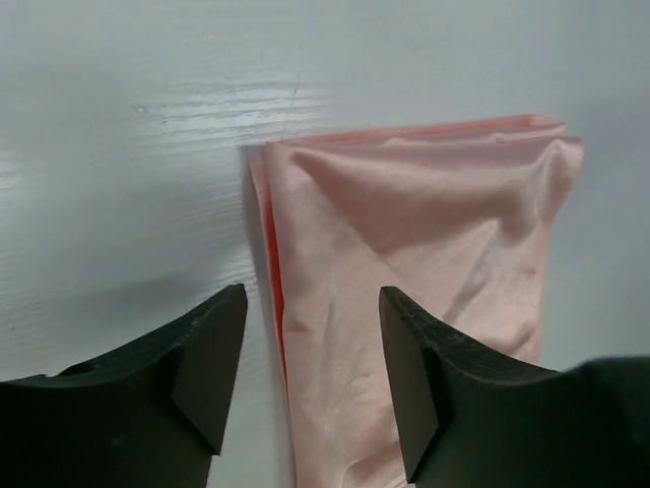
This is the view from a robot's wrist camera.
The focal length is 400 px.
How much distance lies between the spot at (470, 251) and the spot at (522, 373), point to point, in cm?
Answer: 21.6 cm
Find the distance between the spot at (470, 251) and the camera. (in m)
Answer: 0.272 m
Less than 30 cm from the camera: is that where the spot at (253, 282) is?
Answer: Yes
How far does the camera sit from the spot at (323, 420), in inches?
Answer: 9.1 in
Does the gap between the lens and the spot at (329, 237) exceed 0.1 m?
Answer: Yes
